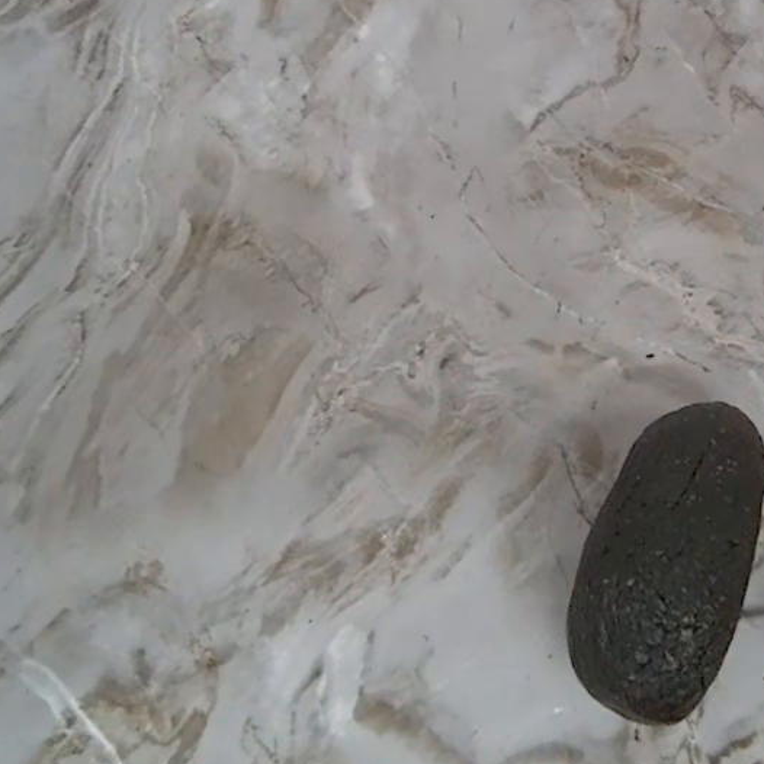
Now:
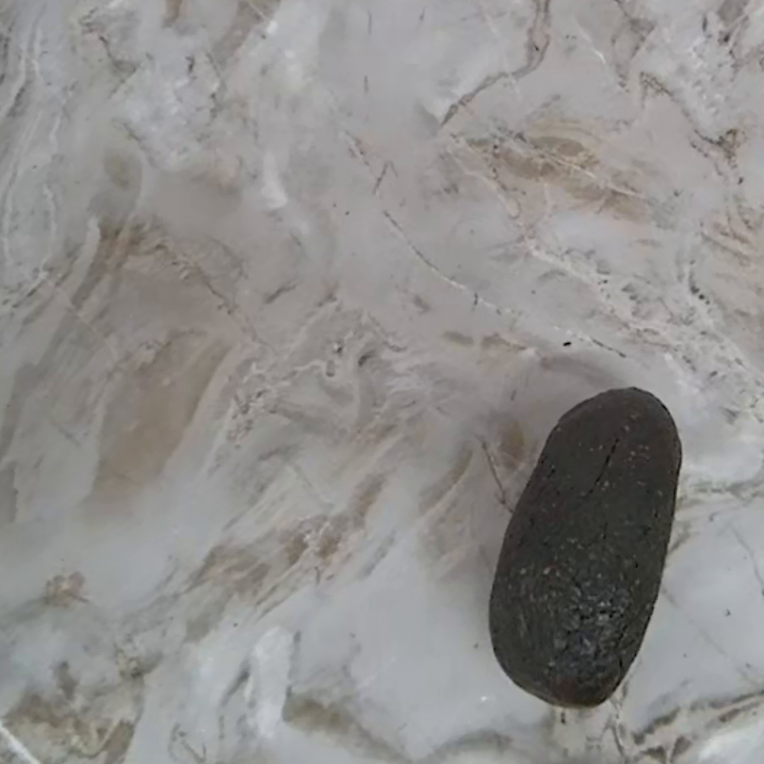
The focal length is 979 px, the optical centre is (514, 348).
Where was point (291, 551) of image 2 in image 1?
[367, 550]
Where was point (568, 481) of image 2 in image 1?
[654, 493]
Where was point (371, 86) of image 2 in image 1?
[459, 92]
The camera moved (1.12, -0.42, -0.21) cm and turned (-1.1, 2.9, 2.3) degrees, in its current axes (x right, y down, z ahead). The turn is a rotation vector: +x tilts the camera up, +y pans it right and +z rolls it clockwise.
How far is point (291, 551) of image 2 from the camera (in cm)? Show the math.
Match in image 1: (367, 550)
Lens distortion: small, but non-square pixels can throw off triangulation
Depth ≈ 31.5 cm
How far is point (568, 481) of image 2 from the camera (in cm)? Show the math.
Match in image 1: (654, 493)
Lens distortion: small, but non-square pixels can throw off triangulation
Depth ≈ 28.1 cm
